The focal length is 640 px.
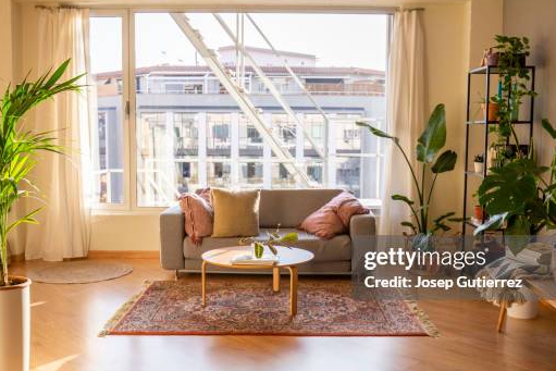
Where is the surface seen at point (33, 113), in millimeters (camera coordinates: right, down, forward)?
(-2381, -698, 6300)

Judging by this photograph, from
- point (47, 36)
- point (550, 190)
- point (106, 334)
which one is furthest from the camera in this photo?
point (47, 36)

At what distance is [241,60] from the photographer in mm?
6393

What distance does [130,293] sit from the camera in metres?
5.02

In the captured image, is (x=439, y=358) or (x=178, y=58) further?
(x=178, y=58)

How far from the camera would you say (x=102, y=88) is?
6.45 metres

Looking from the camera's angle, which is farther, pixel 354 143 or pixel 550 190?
pixel 354 143

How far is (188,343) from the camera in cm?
382

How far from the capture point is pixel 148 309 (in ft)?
14.8

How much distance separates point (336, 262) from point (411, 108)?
1.74 meters

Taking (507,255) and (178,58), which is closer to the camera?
(507,255)

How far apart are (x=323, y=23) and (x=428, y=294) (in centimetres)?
288

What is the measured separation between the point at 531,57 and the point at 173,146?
11.3ft

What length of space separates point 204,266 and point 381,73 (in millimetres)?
2927

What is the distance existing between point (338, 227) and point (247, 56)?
6.77ft

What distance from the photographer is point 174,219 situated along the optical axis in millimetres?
5407

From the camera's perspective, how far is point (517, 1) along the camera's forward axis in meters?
5.51

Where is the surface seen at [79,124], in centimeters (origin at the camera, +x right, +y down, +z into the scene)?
(-189, -58, 618)

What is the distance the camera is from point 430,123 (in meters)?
5.72

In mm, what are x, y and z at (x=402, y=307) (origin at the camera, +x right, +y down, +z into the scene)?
(895, 879, 4596)

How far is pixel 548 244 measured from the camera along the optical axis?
3.86 meters

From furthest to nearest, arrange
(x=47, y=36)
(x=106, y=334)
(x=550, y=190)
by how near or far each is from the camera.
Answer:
(x=47, y=36) → (x=106, y=334) → (x=550, y=190)

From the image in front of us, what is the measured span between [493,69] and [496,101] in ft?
1.13
